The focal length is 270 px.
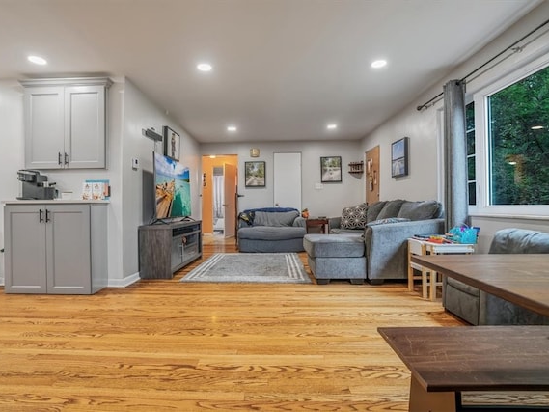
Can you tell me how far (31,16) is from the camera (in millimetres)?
2008

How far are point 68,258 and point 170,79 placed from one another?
219cm

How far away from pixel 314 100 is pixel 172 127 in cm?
235

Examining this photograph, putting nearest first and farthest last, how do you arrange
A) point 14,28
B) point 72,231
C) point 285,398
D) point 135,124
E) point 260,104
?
point 285,398 → point 14,28 → point 72,231 → point 135,124 → point 260,104

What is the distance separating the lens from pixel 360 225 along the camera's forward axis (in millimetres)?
4791

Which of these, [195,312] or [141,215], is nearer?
[195,312]

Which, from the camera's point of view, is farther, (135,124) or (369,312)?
(135,124)

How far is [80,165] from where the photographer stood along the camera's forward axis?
9.55 feet

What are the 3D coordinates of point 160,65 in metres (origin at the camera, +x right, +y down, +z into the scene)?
(-1.17, -1.44, 2.75)

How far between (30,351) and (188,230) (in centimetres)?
252

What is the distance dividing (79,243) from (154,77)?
1.95 metres

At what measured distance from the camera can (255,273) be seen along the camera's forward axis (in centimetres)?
349

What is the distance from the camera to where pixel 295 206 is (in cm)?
637

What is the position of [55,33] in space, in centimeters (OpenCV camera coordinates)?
(-182, -143, 219)

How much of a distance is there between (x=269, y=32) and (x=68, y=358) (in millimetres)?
2713

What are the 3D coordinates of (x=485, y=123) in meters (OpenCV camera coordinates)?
(2.06, -0.81, 2.75)

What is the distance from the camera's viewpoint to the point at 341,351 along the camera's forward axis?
1.64 metres

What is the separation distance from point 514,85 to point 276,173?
4.40 meters

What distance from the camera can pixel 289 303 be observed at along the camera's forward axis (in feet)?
8.08

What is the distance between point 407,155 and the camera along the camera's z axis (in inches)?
160

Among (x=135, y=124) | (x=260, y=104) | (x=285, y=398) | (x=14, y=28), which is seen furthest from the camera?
(x=260, y=104)

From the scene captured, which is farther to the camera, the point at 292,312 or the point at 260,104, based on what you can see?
the point at 260,104

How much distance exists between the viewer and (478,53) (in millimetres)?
2685
